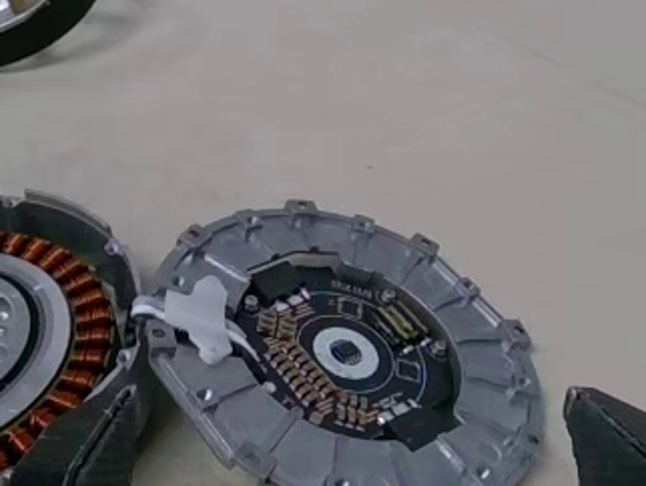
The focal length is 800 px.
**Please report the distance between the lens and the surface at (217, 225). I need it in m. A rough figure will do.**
It's 0.17 meters away.

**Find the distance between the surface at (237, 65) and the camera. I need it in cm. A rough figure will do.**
Close to 27 centimeters.

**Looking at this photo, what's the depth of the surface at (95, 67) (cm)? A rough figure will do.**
I'd estimate 27 centimeters.

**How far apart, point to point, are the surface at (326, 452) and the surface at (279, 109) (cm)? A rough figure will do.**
Somewhere around 14 centimeters.

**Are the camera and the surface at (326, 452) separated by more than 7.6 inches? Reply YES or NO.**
NO

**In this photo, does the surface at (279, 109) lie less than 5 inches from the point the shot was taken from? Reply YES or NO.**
NO

